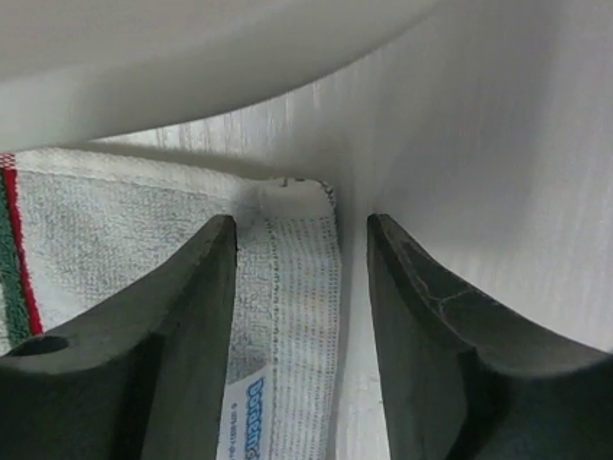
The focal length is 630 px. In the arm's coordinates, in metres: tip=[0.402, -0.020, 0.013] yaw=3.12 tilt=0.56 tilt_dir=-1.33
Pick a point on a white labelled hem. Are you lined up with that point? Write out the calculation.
White labelled hem: at (291, 298)
Going straight down, the gripper lands at: (302, 218)
Error right in the picture ≈ -0.003 m
Error up in the picture ≈ -0.025 m
Picture right, in the arm's axes = (cos(yaw), sin(yaw)) = (cos(3.12), sin(3.12)) = (-1.000, 0.022)
Picture up, in the arm's axes = (-sin(yaw), cos(yaw)) = (-0.022, -1.000)
Move = error right · picture right + error up · picture up = -0.003 · (-1.000, 0.022) + (-0.025) · (-0.022, -1.000) = (0.004, 0.025) m
New position = tip + move = (0.402, -0.020) + (0.004, 0.025) = (0.406, 0.005) m
Length of the move = √(0.004² + 0.025²) = 0.025 m
Lined up (within 0.02 m)? 0.025 ≥ 0.02, so no
